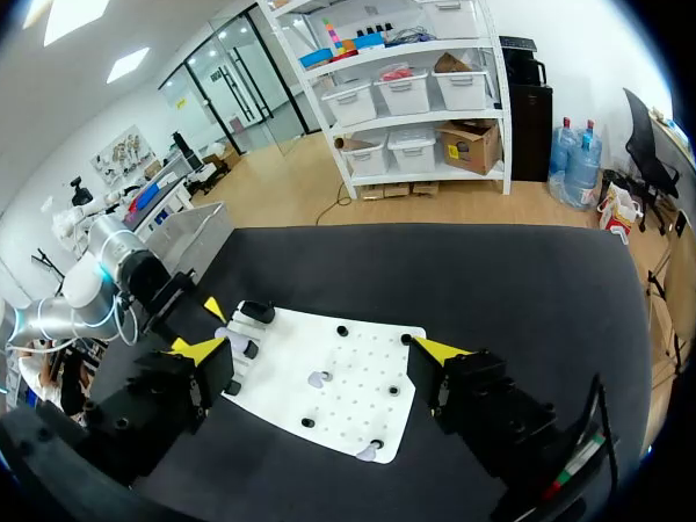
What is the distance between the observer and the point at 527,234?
0.297 metres

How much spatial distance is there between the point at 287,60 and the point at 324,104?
217.4cm

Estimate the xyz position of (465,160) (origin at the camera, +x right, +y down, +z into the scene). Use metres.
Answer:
(0.752, -0.621, 1.326)

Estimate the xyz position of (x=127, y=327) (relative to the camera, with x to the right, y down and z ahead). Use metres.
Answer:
(-0.620, 0.198, 0.465)

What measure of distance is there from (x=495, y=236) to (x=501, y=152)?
1.510m

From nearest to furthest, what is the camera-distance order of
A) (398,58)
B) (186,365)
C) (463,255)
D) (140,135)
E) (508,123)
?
1. (186,365)
2. (463,255)
3. (508,123)
4. (398,58)
5. (140,135)

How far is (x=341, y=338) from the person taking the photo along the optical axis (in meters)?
0.293

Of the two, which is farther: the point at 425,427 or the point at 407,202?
the point at 407,202

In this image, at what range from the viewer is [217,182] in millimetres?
3356

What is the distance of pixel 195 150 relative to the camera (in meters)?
3.433

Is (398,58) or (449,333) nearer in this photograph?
(449,333)

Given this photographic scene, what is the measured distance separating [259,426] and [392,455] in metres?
0.166

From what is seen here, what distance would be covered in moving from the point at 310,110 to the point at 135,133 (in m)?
3.041

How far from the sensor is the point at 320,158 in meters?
2.579

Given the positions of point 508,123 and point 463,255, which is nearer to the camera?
point 463,255

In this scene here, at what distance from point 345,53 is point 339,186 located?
1.151 metres

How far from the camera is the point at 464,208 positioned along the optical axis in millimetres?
1413

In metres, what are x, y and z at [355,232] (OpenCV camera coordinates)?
(0.013, -0.049, 0.423)

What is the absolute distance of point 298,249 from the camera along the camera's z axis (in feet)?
1.450

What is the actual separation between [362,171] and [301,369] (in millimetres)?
1589

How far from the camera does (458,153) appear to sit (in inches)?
52.14

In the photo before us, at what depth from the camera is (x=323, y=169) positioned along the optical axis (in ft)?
7.738

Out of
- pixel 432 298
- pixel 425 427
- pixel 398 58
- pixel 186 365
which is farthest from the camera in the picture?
pixel 398 58
